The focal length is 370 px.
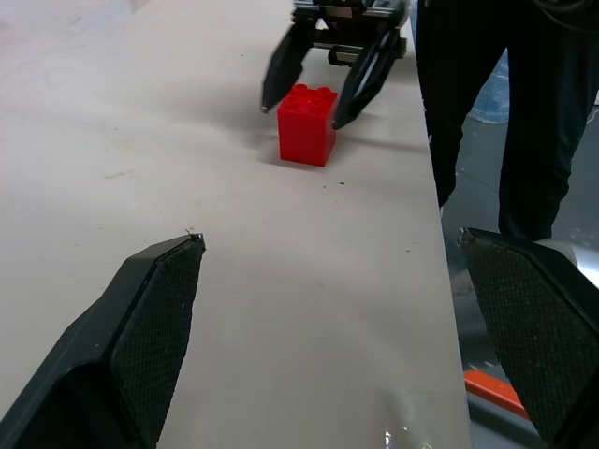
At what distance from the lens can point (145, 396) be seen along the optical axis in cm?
6.6

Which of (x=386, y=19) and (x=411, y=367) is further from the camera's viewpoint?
(x=386, y=19)

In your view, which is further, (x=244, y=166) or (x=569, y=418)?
(x=244, y=166)

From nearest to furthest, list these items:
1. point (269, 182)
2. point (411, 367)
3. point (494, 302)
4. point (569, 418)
1. point (569, 418)
2. point (494, 302)
3. point (411, 367)
4. point (269, 182)

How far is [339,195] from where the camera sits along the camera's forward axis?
0.707ft

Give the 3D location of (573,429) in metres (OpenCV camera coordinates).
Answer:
(0.046, 0.035, 0.062)

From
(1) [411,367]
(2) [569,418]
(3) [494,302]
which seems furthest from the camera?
(1) [411,367]

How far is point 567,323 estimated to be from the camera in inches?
2.46

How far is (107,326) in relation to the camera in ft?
0.198

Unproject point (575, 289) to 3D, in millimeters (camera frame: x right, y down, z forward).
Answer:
(49, 11, 66)

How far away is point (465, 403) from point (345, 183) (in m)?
0.131

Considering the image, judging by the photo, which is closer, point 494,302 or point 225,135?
point 494,302

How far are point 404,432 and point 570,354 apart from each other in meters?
0.083

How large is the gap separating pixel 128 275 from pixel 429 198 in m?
0.180

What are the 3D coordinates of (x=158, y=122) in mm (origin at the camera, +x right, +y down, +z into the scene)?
(-101, -75, 264)

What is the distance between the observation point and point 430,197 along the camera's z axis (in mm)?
214

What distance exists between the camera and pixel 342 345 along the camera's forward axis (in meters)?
0.149

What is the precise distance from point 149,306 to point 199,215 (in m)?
0.140

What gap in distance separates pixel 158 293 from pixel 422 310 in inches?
4.85

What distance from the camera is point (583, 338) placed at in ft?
0.194

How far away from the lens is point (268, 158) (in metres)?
0.240

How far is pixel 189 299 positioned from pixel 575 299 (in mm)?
80

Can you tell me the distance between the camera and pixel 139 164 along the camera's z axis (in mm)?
233
